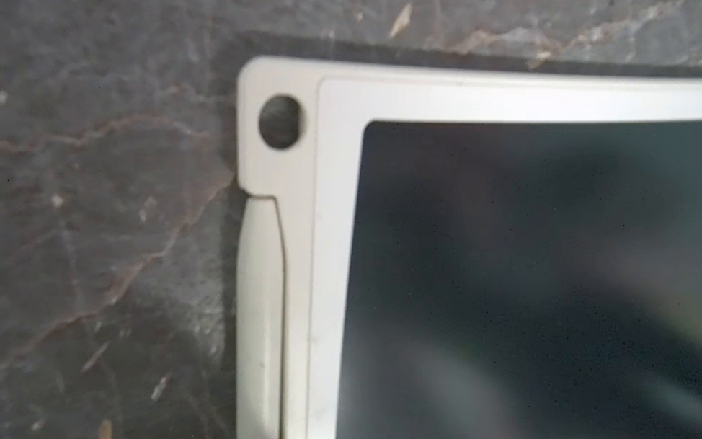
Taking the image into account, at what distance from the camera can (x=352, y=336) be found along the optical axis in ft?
0.312

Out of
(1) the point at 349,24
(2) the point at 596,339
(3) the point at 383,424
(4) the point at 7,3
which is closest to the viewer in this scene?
(4) the point at 7,3

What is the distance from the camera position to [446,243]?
0.100 m

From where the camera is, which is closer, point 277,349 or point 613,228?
point 277,349

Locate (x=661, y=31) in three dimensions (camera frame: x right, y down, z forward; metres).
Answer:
(0.062, -0.036, 0.116)

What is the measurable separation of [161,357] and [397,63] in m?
0.063

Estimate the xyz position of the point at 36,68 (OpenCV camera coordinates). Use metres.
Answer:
(-0.043, -0.019, 0.059)

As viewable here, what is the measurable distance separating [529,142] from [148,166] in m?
0.073

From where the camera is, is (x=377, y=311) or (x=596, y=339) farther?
(x=596, y=339)

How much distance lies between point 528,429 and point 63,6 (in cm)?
12.9

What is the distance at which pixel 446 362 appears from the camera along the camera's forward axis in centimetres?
10.9

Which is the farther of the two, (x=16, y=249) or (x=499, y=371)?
(x=499, y=371)

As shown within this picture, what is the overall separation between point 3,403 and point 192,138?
0.050 m

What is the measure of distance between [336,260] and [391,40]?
0.120ft

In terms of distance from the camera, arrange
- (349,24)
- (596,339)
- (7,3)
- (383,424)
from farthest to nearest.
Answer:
(596,339)
(383,424)
(349,24)
(7,3)

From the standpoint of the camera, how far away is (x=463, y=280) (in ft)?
0.344

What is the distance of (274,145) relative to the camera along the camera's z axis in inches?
3.13

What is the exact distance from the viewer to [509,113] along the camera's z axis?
9.9cm

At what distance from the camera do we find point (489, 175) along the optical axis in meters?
0.101

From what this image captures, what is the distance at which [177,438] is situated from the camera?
8.4 centimetres

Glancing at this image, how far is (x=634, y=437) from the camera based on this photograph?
0.154 metres

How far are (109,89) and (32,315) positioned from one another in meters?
0.035

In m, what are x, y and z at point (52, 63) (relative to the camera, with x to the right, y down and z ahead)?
(-0.041, -0.020, 0.060)
